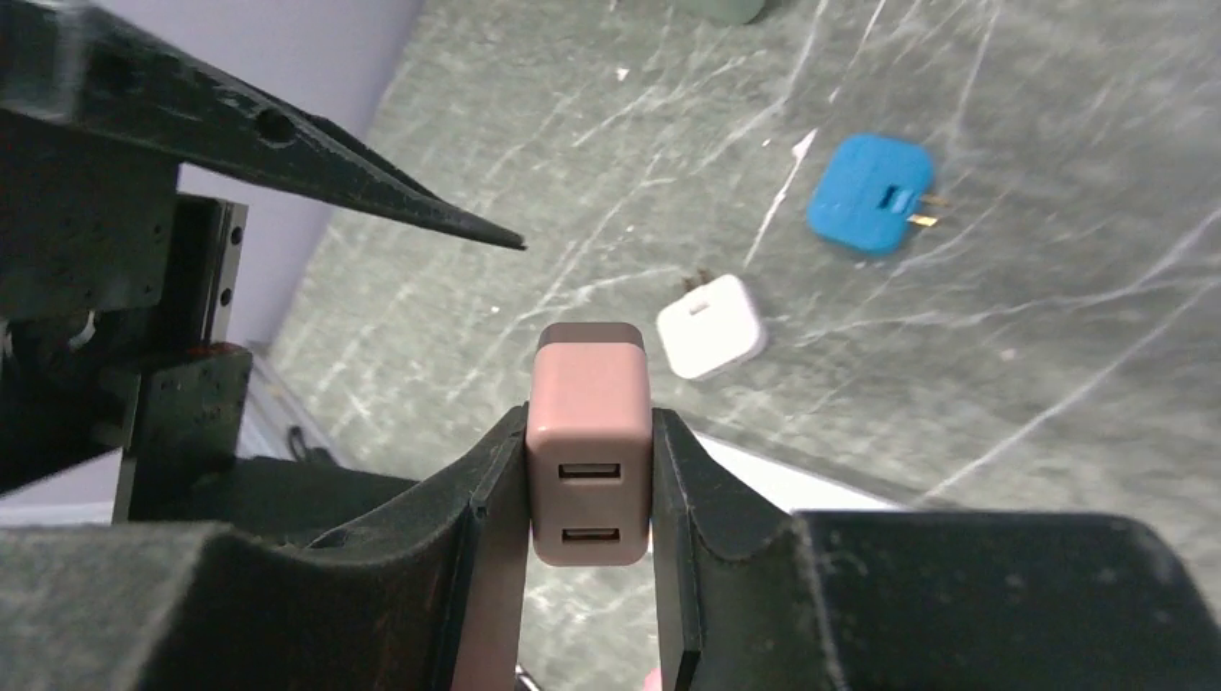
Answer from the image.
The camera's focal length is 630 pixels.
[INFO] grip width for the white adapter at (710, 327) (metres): 0.066
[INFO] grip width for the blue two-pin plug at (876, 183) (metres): 0.058
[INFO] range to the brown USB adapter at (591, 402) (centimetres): 12.8
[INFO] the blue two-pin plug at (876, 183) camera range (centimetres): 36.3
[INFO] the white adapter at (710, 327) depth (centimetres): 40.4
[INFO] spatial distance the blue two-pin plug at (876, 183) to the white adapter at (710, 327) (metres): 0.130
